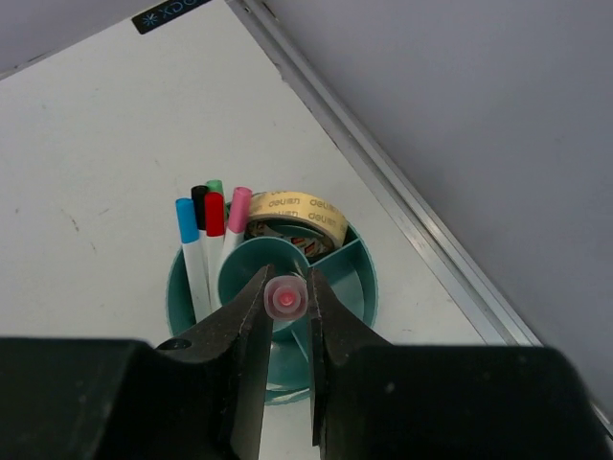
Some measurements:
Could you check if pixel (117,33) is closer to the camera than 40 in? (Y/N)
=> Y
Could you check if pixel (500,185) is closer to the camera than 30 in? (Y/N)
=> Y
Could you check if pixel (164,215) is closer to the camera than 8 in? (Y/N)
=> N
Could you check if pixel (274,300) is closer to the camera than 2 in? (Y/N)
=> N
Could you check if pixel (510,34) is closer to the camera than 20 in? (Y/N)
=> Y
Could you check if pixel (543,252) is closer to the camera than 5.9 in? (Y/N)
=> N
